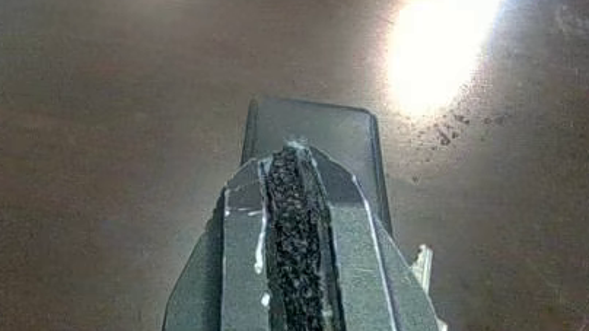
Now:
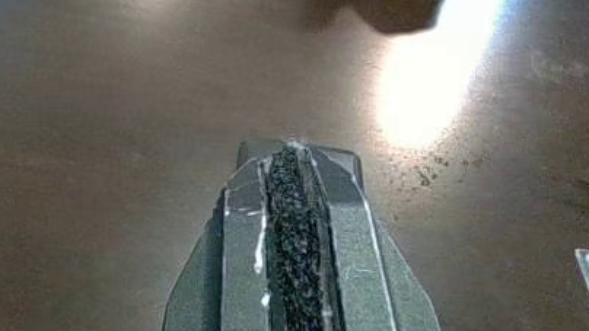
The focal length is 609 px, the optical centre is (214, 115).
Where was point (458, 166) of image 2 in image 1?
[480, 125]
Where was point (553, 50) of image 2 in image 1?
[578, 3]
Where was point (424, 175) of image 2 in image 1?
[444, 134]
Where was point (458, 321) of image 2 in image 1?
[482, 285]
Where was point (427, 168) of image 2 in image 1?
[447, 126]
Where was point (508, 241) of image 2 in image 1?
[533, 201]
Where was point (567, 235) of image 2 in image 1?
out of view
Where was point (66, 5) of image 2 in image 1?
out of view
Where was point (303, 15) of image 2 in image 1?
out of view
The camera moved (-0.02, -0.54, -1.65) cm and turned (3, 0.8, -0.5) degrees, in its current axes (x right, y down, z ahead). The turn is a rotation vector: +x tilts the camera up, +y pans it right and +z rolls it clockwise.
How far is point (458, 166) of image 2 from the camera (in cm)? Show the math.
In image 1: (480, 125)
Lens distortion: small
With the camera's turn undone = (480, 125) rotated by (-3, -0.8, 0.5) degrees = (470, 159)
Disparity in x = 470 - 458 = 12 px
Pixels from centre = 470 - 214 = 256 px
Depth = (focal length × move right - pixels from centre × move ahead) / disparity = (609 × (-0.02) - 256 × (-1.65)) / 12 = (-12.18 - (-422.4)) / 12 = 410.22 / 12 = 34.2 cm
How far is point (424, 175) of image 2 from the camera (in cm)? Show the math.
In image 1: (444, 134)
Lens distortion: small
With the camera's turn undone = (444, 134) rotated by (-3, -0.8, 0.5) degrees = (435, 168)
Disparity in x = 435 - 424 = 11 px
Pixels from centre = 435 - 214 = 221 px
Depth = (focal length × move right - pixels from centre × move ahead) / disparity = (609 × (-0.02) - 221 × (-1.65)) / 11 = (-12.18 - (-364.65)) / 11 = 352.47 / 11 = 32.0 cm
